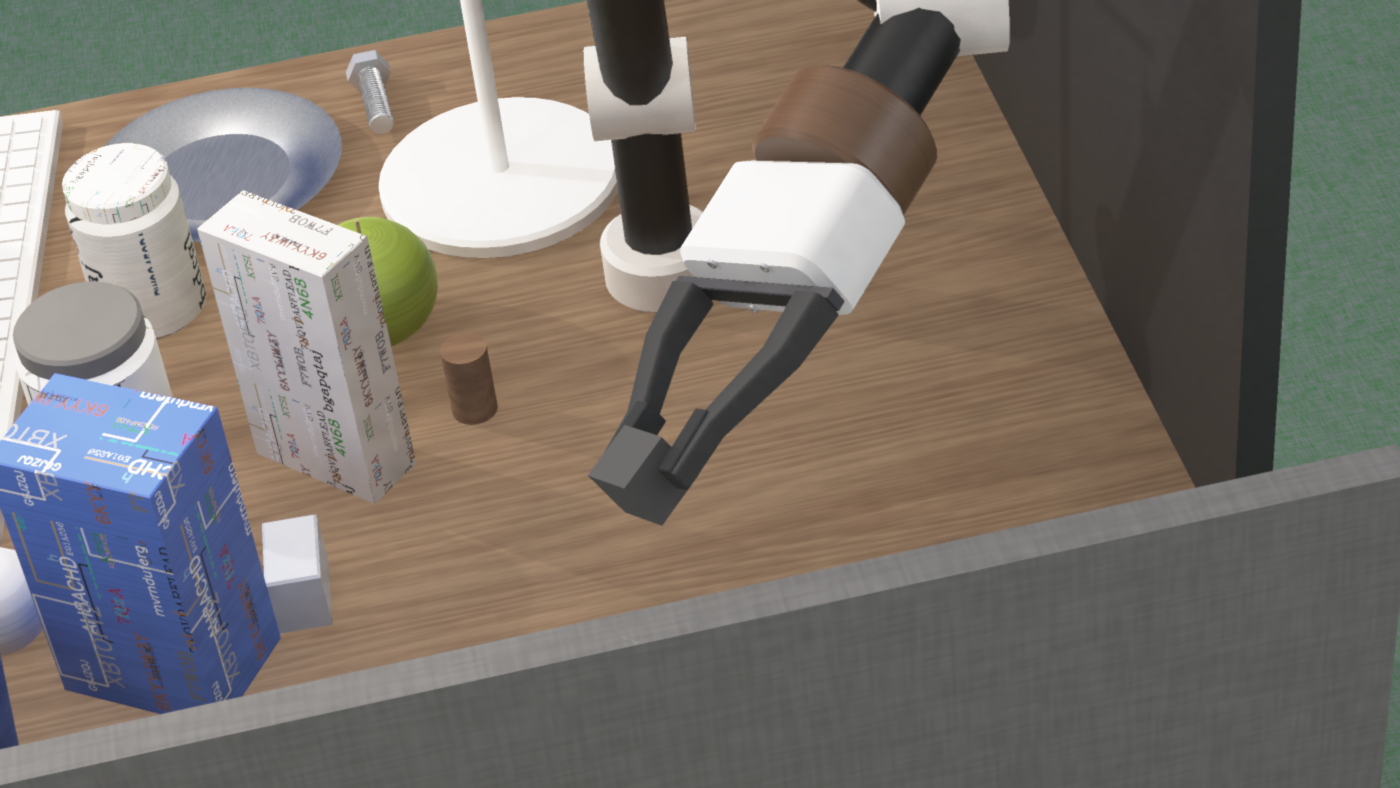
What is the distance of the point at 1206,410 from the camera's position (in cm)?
145.2

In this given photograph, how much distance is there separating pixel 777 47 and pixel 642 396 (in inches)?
26.45

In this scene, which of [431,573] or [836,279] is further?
[431,573]

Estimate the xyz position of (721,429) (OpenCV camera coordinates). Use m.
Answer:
(0.009, 0.015, 1.179)

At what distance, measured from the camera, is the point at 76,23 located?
3358 mm

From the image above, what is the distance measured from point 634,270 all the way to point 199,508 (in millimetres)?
354

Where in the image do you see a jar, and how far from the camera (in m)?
(135, 232), 1.618 m

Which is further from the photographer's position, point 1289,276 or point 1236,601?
point 1289,276

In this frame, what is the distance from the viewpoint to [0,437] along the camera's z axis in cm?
160.1

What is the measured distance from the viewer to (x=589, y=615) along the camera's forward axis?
1.47 metres

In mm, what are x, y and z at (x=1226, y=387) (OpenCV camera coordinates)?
(263, -3, 1407)

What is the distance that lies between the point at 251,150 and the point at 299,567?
42.6 centimetres

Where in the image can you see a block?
(297, 573)

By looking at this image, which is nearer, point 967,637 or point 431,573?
point 967,637

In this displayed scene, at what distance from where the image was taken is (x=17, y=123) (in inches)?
71.96

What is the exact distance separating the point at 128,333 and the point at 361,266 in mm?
137

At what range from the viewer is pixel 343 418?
151.6 centimetres

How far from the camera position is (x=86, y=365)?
4.895ft

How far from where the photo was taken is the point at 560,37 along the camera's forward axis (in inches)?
73.82
